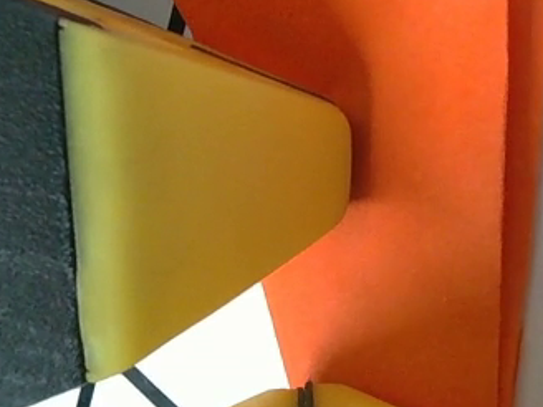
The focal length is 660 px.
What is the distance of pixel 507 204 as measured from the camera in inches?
3.03

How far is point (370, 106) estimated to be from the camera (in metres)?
0.09

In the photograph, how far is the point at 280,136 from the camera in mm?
71

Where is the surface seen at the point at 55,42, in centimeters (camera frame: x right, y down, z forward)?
(-1.8, -1.4, 5.6)

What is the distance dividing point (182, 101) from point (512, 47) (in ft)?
0.13

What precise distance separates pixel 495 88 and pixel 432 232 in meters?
0.02

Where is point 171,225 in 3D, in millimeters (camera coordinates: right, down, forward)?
(-10, 2, 63)

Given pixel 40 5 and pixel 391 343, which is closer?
pixel 40 5

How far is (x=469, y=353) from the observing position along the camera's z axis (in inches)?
3.22

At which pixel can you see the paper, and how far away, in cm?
(426,78), 8.0 cm

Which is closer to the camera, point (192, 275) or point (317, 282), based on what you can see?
point (192, 275)

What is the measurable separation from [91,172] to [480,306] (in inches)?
1.94

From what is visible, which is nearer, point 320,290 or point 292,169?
point 292,169

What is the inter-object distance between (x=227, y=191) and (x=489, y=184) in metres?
0.03

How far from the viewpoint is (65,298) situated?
6.3 cm

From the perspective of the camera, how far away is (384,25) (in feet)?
0.27

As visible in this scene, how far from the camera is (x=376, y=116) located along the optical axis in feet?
0.28

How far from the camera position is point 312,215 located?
77 millimetres
